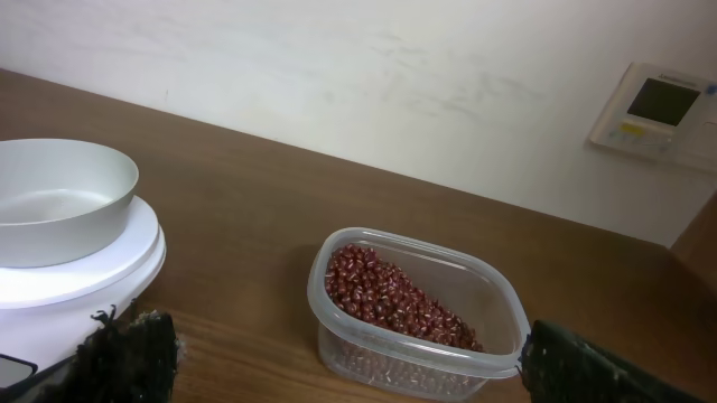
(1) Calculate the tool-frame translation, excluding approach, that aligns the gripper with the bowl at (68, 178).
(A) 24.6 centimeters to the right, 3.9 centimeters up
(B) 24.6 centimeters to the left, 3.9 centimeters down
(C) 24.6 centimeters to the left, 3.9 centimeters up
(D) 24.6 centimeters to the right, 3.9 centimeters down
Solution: B
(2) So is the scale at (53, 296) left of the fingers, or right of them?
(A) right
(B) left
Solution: B
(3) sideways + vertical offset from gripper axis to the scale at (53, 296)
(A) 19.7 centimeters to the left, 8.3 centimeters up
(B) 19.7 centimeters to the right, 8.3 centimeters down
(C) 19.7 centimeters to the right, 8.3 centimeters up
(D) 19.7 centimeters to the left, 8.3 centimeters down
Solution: D
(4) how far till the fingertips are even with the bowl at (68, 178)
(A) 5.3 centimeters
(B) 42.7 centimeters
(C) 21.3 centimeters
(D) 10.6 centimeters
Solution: C
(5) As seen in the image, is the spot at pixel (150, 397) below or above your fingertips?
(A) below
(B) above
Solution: A
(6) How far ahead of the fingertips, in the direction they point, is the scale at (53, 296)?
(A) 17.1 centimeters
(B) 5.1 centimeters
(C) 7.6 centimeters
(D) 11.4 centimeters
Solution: D
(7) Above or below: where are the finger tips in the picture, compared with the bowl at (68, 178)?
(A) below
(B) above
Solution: A
